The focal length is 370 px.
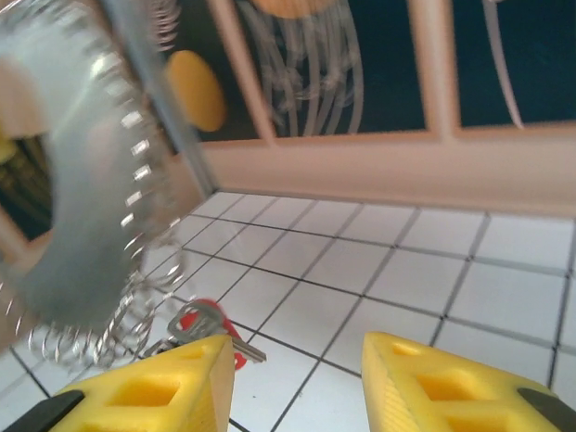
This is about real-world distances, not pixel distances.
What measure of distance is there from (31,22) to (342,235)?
49.3cm

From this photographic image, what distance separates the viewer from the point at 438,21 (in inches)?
17.80

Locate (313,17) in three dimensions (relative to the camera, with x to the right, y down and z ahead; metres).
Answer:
(0.038, -0.299, 0.548)

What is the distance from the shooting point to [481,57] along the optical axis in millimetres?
446

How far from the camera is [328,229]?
1.993 ft

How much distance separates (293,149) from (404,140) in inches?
9.12

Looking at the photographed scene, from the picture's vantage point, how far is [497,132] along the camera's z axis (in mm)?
481

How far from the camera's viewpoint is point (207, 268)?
62.4 centimetres

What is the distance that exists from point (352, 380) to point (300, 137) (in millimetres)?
458

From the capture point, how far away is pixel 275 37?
608 mm

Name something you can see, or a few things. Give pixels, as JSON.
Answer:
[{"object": "red-headed key", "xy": [205, 323]}]

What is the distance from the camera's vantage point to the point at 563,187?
468 mm

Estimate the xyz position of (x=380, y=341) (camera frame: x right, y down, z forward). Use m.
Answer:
(0.021, 0.028, 0.082)

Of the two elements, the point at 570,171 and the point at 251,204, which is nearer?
the point at 570,171

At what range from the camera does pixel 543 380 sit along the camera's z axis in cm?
30.8

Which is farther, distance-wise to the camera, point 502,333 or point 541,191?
point 541,191

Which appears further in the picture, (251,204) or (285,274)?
(251,204)

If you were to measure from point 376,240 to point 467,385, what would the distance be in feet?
1.59
